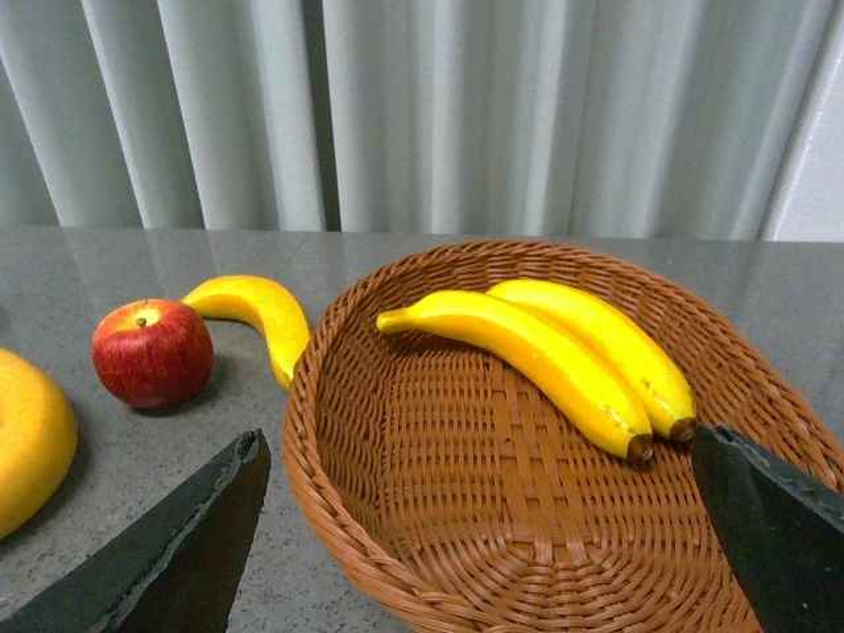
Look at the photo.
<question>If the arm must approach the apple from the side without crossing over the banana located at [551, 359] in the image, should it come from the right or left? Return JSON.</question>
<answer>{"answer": "left"}</answer>
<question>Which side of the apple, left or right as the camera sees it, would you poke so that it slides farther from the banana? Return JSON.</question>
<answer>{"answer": "right"}</answer>
